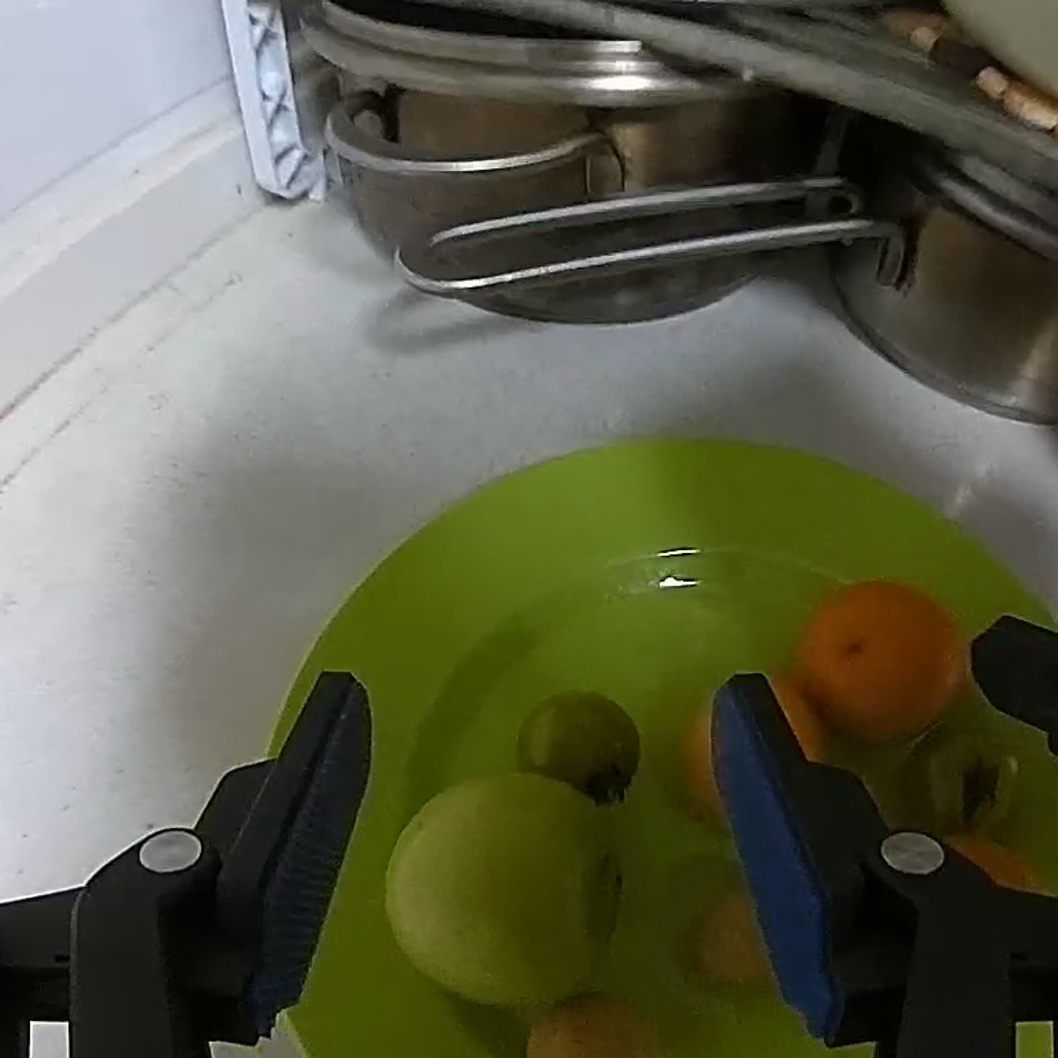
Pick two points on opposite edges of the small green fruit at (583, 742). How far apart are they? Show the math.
Real size ≈ 2.7 cm
Endpoints: (527, 716), (636, 766)
Apparent size = sqrt((636 - 527)^2 + (766 - 716)^2) = 120 px
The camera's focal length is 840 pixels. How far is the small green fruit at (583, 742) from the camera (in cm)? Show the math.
Depth = focal length * real size / apparent size = 840 * 2.7 / 120 = 18.9 cm
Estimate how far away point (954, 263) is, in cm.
25.1
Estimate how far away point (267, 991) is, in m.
0.068
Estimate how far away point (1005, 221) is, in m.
0.225
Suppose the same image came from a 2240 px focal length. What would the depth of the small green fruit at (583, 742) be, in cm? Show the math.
Depth = focal length * real size / apparent size = 2240 * 2.7 / 120 = 50.4 cm
